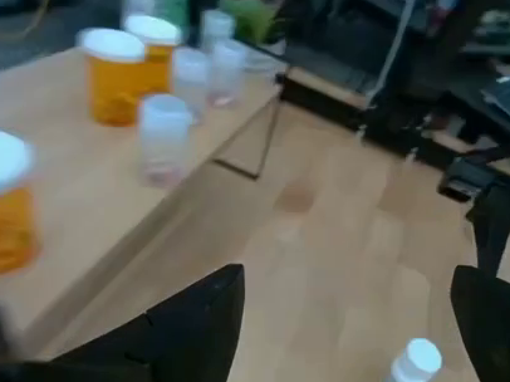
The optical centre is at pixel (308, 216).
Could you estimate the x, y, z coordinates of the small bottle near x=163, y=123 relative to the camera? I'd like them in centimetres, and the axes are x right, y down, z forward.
(-10.1, -6.5, 28.4)
